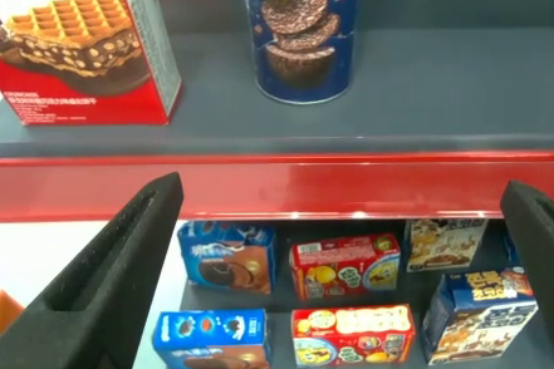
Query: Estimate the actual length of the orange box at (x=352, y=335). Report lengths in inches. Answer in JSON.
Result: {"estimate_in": 6.1}
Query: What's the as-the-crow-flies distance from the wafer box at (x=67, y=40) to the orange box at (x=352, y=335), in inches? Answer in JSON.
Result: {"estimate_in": 17.2}
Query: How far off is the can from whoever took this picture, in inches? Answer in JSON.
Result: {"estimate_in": 9.4}
